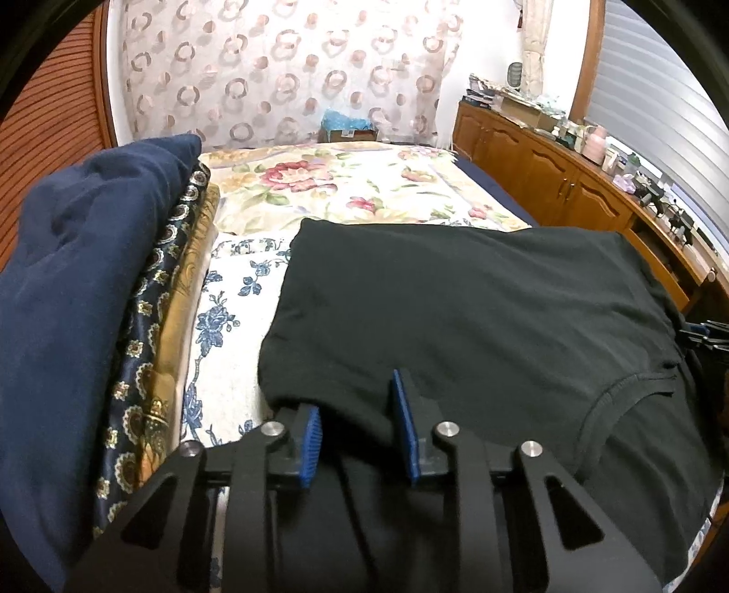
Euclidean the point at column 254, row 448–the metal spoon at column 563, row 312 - metal spoon not found
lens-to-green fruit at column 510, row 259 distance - not in the image
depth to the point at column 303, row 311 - 6 inches
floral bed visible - yes
